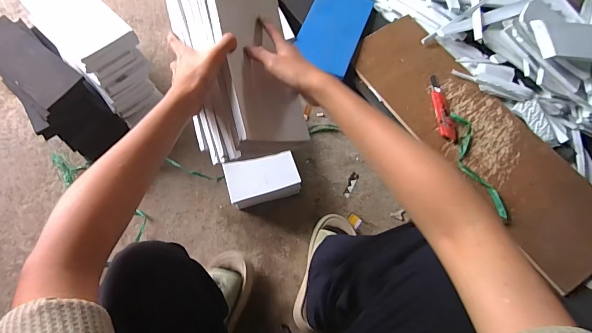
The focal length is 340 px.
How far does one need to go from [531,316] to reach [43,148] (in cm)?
101.4

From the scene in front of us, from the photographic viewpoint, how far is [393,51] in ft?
2.989

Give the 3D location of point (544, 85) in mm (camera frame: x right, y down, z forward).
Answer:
(564, -183, 852)

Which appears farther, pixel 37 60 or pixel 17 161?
pixel 17 161

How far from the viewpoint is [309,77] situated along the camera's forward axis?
405mm

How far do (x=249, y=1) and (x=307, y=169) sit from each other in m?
0.450

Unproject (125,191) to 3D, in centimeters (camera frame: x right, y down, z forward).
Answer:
(-15.6, 2.3, 29.5)

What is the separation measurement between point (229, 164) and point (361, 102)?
0.438 m

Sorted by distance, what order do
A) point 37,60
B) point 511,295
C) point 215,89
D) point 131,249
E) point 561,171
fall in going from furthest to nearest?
point 561,171 → point 37,60 → point 215,89 → point 131,249 → point 511,295

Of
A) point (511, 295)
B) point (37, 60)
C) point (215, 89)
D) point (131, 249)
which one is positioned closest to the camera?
point (511, 295)

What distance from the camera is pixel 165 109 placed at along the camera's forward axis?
342 millimetres

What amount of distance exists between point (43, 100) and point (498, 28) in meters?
1.049

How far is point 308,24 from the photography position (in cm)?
90.5

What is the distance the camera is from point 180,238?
2.473 feet

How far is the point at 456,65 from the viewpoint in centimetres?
89.7

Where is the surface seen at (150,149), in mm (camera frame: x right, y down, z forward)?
(-146, -16, 328)

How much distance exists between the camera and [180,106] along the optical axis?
0.360 meters

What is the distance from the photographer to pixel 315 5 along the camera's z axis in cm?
93.8

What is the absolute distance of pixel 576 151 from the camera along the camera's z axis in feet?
2.773

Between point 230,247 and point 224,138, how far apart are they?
0.393 m

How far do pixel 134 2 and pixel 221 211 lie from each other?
732 millimetres

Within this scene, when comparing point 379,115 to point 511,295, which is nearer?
point 511,295

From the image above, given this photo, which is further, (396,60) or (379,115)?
(396,60)
